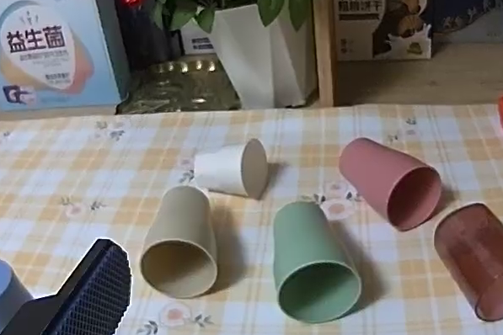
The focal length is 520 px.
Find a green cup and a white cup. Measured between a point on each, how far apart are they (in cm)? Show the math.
Green cup: at (317, 280), depth ≈ 46.2 cm
White cup: at (238, 171), depth ≈ 54.7 cm
Difference in the image plane ≈ 12.4 cm
Depth difference = 54.7 - 46.2 = 8.5 cm
Total distance = sqrt(difference in the image plane^2 + depth difference^2) = sqrt(12.4^2 + 8.5^2) = 15.0 cm
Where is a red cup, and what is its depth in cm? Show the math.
Pixel: (406, 209)
Edge pixels: (369, 204), (410, 155)
Size in pixels = sqrt((410 - 369)^2 + (204 - 155)^2) = 64 px
True size ≈ 6.3 cm
Depth = focal length * true size / size in pixels = 520 * 6.3 / 64 = 51.2 cm
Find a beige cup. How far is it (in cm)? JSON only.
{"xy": [177, 262], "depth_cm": 48.3}
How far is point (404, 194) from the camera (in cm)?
55.0
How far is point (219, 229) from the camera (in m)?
0.542
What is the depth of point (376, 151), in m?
0.548
